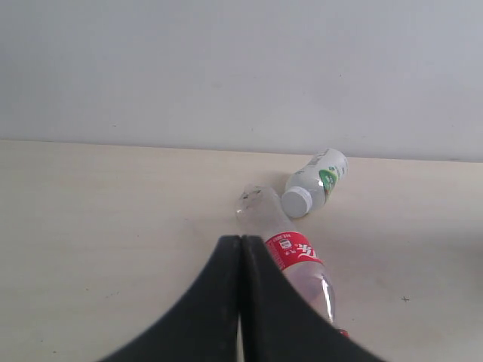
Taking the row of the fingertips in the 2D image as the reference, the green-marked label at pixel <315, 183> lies above it.
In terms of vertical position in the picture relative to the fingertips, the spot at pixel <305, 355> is further down.
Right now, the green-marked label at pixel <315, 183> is 426 millimeters from the gripper tips.
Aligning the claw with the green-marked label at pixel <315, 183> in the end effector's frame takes 106 millimeters to the right and 141 millimeters down.
